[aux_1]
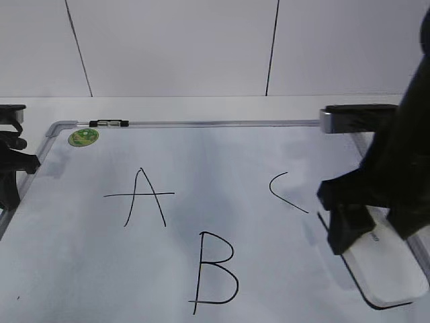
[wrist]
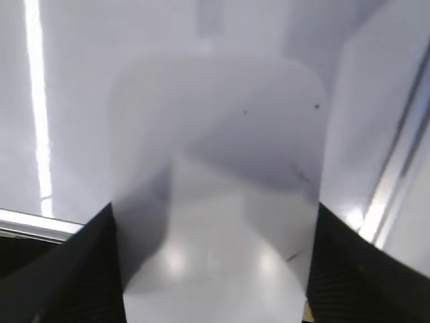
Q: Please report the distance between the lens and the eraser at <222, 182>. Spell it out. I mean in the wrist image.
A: Ten centimetres.
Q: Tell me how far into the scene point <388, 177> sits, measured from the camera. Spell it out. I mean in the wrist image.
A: Twenty-one centimetres.
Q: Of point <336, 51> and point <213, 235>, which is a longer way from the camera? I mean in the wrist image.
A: Point <336, 51>.
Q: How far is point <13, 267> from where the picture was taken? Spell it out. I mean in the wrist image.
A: Twenty-seven centimetres.
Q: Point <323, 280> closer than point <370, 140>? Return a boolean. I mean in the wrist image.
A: True
